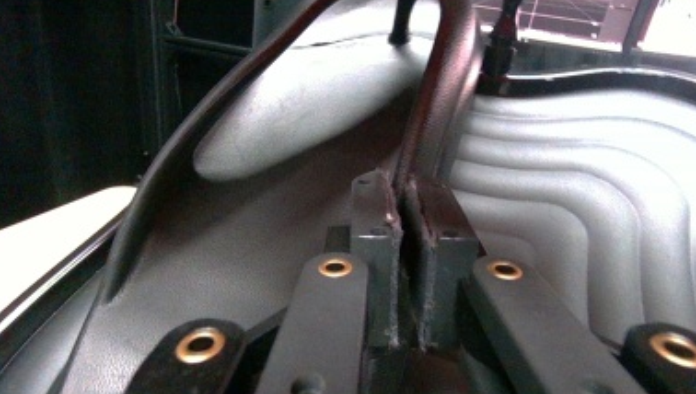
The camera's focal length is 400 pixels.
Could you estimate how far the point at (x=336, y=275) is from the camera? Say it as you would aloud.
Seven centimetres
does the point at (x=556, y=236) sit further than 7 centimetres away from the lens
Yes
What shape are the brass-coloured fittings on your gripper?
They are round rings with a hole in the middle.
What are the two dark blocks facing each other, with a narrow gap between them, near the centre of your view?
They are the fingertips of your gripper.
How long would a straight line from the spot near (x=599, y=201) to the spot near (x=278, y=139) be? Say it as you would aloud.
Thirteen centimetres
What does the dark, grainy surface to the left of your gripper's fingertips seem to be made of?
It seems to be made of leather or a leather-like material.
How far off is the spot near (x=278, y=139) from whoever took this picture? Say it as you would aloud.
Sixteen centimetres
